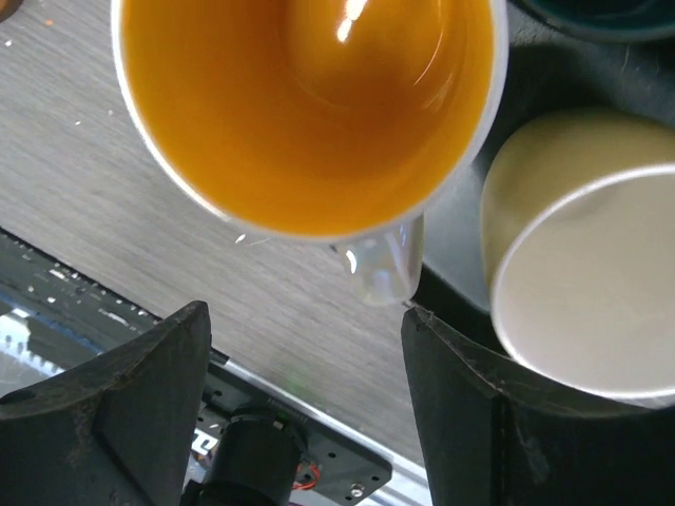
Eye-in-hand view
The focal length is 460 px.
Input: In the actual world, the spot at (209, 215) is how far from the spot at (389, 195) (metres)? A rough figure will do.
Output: 0.17 m
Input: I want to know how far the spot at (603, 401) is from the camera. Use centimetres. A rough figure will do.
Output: 7 cm
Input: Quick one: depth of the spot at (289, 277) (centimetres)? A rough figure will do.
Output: 28 cm
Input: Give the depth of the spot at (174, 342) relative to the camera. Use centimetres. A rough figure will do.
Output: 11 cm
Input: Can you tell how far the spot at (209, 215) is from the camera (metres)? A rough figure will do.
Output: 0.27 m
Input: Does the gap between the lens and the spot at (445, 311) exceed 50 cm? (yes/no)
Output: no
